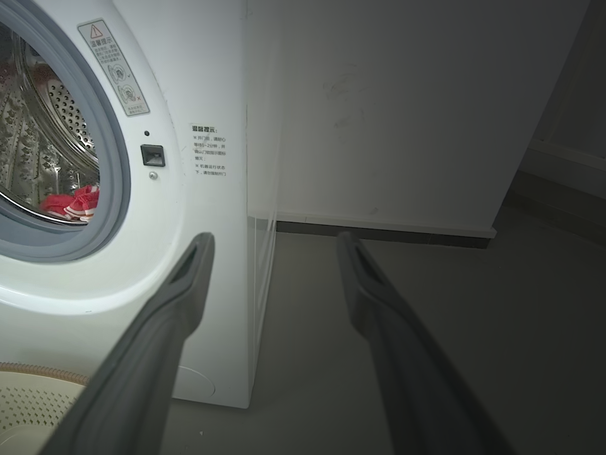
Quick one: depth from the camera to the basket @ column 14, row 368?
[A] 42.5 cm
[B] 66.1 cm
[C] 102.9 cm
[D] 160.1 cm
A
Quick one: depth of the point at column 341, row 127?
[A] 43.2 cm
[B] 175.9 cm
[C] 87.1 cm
C
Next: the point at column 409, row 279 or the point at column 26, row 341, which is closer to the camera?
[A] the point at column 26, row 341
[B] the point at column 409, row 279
A
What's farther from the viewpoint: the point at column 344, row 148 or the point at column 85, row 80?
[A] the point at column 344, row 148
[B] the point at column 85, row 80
A
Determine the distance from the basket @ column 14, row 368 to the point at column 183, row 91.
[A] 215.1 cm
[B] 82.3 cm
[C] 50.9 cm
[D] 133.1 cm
C
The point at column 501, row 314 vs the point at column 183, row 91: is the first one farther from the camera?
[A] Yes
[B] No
A
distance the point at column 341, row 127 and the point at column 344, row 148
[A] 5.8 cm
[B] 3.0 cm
A
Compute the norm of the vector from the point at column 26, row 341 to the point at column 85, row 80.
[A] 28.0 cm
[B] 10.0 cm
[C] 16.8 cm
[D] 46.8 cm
D
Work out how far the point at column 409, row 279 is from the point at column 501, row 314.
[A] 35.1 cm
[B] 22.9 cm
B
